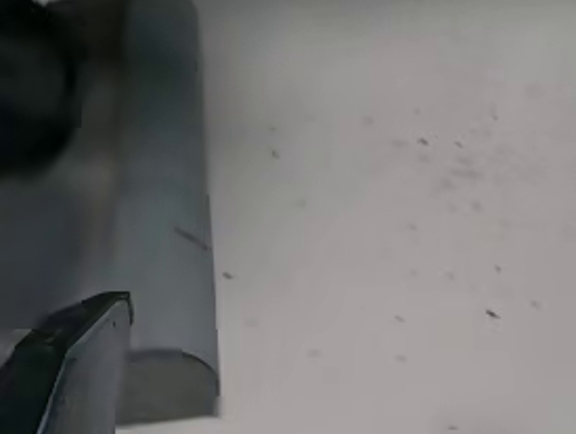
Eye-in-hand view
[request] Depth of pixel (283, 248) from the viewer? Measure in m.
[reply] It's roughly 0.212 m from the lens.
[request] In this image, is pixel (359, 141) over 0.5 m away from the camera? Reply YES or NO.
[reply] NO
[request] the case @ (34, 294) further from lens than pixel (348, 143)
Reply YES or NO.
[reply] NO
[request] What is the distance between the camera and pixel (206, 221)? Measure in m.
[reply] That's 0.200 m.
